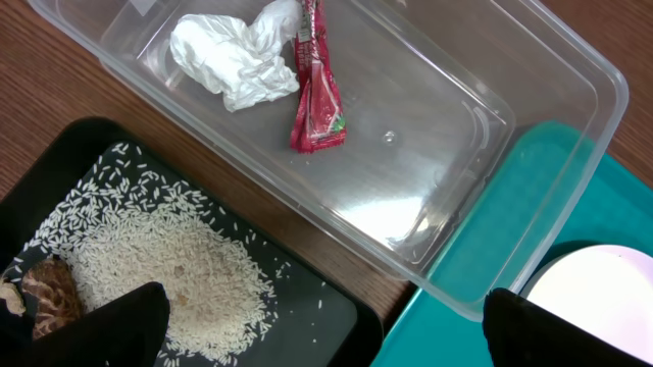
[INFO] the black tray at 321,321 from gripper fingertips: 199 mm
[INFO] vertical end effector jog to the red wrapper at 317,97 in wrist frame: 23 mm up
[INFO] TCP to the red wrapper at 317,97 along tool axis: 175 mm
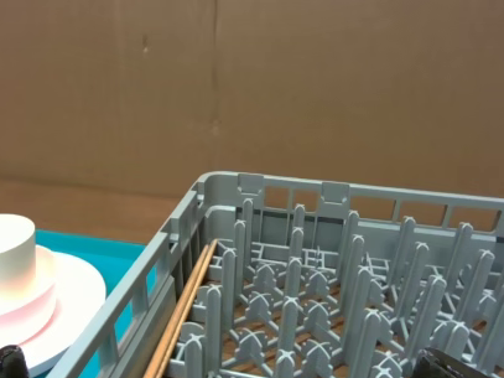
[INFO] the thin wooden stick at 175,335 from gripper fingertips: 234 mm
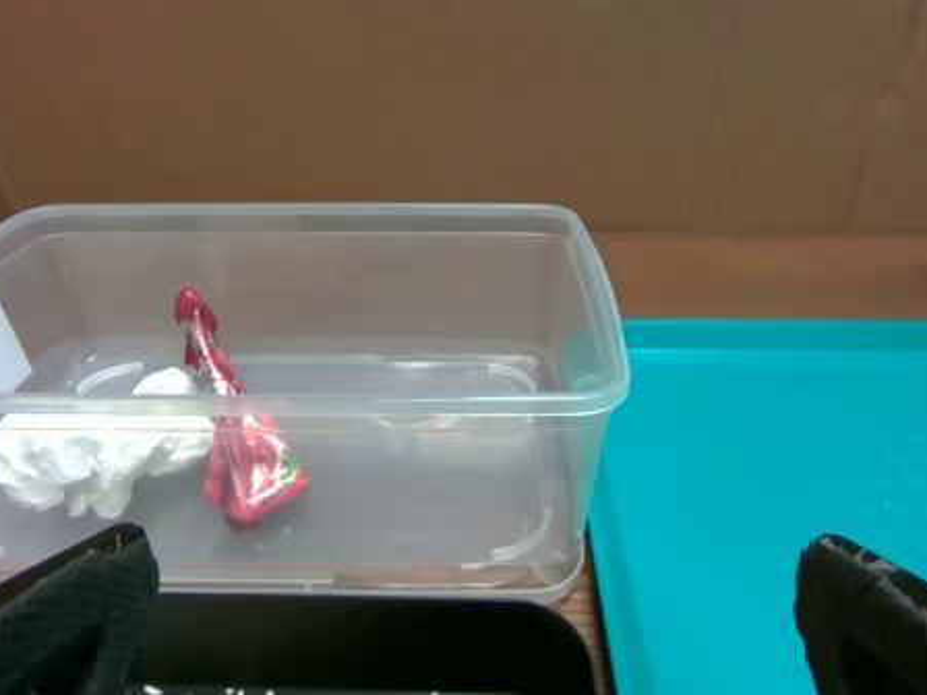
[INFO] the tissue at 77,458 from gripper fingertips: 254 mm
